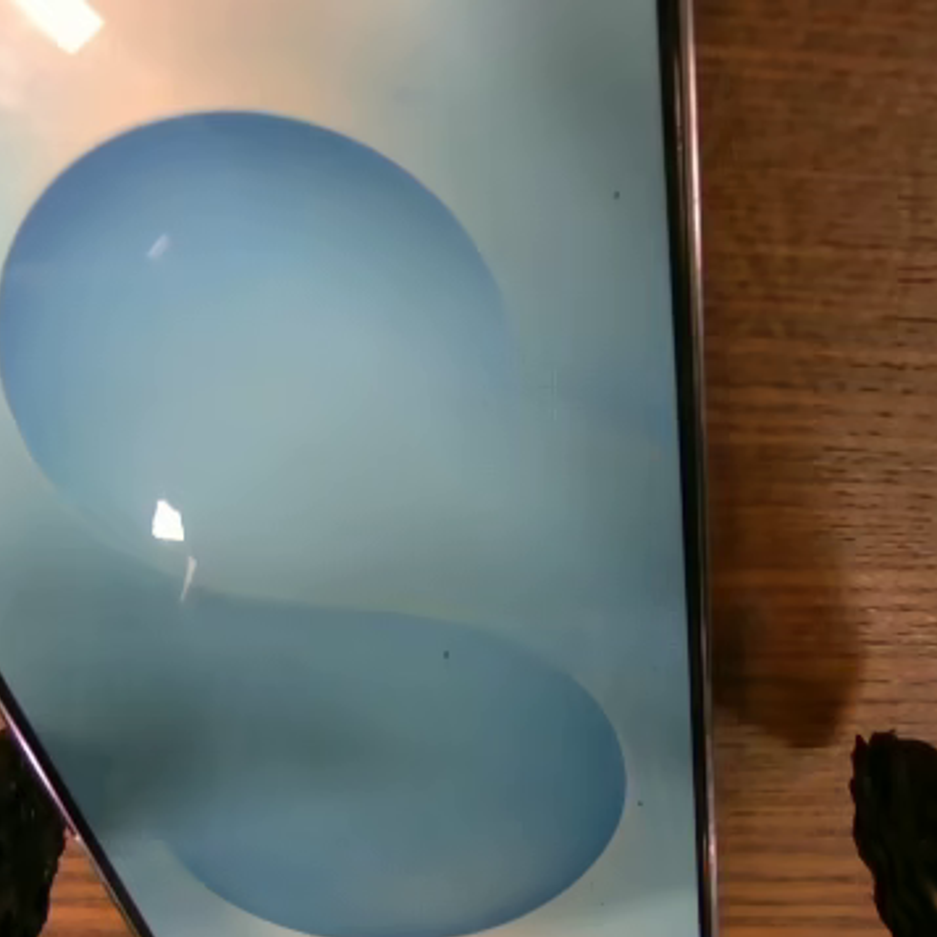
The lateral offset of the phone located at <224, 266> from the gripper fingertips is 1.9 cm left.
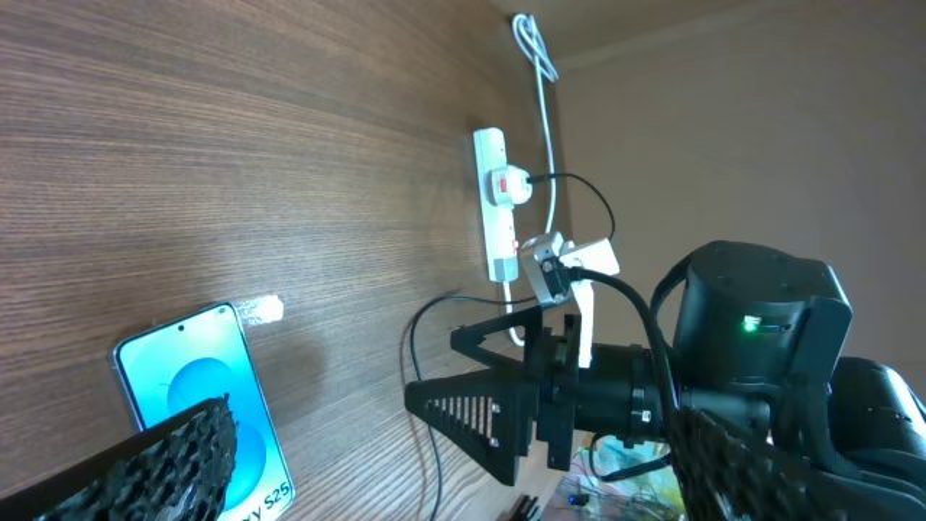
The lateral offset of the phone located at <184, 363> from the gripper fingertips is 15.5 cm left.
